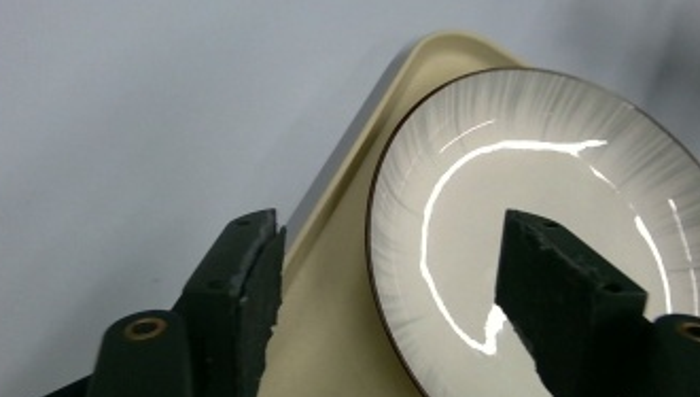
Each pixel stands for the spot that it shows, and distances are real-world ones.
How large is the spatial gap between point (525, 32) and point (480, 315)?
182 millimetres

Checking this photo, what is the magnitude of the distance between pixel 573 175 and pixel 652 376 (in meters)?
0.198

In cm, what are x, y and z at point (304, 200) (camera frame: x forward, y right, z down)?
(20.6, -2.0, 0.1)

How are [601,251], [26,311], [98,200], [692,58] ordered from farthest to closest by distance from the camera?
[692,58], [601,251], [98,200], [26,311]

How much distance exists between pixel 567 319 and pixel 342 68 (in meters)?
0.193

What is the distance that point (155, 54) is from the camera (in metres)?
0.222

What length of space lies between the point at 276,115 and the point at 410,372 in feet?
0.429

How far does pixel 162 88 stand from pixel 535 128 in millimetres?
186

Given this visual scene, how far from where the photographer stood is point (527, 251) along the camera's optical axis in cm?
9.1

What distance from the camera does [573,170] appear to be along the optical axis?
0.802 ft

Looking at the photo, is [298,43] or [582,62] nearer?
[298,43]

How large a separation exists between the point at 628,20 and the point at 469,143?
179 millimetres

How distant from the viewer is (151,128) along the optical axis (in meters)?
0.205

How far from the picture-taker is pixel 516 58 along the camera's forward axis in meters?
0.254

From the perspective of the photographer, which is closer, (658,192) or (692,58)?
(658,192)

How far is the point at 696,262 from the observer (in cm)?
22.5

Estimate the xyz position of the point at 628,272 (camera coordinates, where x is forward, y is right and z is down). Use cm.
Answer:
(22.8, 13.9, 3.7)

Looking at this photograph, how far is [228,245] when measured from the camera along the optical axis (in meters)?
0.085

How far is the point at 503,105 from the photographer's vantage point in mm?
233

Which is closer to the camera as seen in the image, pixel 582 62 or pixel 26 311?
pixel 26 311

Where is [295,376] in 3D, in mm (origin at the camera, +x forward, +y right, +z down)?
(173, -21, 68)

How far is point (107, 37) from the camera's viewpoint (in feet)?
0.721

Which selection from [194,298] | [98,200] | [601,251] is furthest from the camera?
[601,251]
